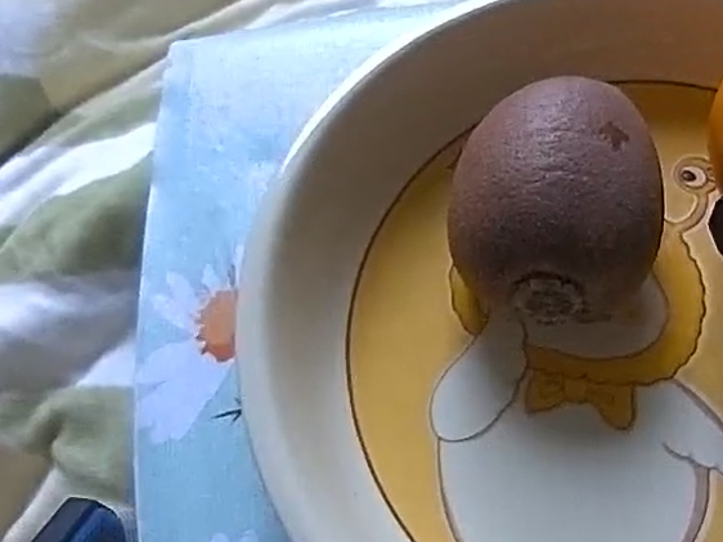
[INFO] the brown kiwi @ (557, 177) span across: 1.9 inches.
